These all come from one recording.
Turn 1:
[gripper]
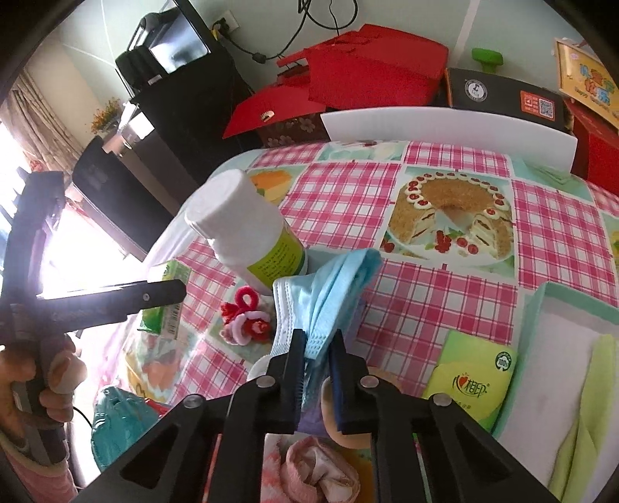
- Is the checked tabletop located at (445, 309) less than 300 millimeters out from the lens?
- Yes
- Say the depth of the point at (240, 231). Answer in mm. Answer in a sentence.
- It's about 138 millimeters away.
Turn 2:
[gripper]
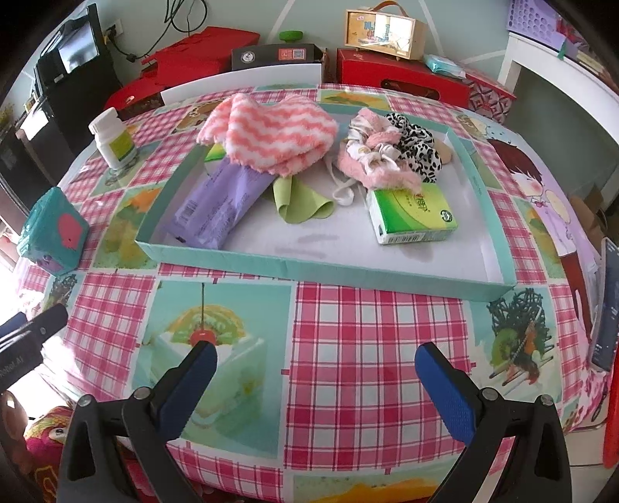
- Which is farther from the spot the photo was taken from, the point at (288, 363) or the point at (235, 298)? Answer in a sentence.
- It's the point at (235, 298).
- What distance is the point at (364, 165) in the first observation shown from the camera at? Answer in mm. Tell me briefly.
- Depth: 246 millimeters.
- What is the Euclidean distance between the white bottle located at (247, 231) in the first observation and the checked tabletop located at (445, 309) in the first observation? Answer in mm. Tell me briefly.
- Roughly 137 millimeters.
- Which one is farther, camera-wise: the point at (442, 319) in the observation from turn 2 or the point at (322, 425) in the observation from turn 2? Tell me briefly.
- Farther: the point at (442, 319) in the observation from turn 2
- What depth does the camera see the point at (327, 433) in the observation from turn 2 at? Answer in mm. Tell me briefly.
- Roughly 112 millimeters from the viewpoint.
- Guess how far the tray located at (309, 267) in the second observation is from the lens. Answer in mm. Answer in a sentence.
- It's roughly 140 millimeters from the lens.
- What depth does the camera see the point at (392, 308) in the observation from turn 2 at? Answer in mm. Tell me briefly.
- 149 millimeters from the camera.
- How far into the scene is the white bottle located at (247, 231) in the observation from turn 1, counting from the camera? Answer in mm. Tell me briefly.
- 141 millimeters, roughly.
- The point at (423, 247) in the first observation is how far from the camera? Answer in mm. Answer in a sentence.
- It's roughly 169 millimeters from the lens.
